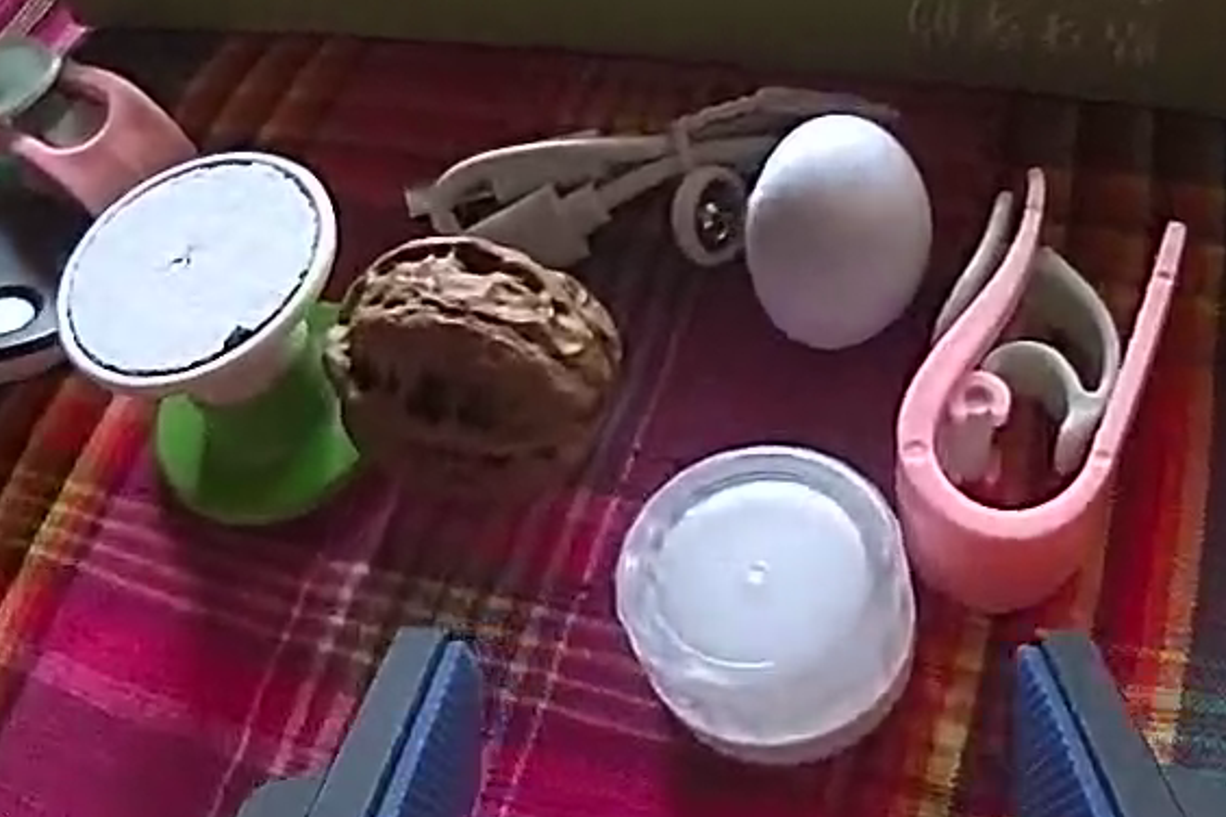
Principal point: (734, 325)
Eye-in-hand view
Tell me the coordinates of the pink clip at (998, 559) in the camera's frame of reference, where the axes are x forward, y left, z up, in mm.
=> (123, -25, -22)
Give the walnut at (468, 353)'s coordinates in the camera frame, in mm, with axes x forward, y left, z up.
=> (134, 27, -3)
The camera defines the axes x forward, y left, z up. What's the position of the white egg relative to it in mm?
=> (143, -12, 12)
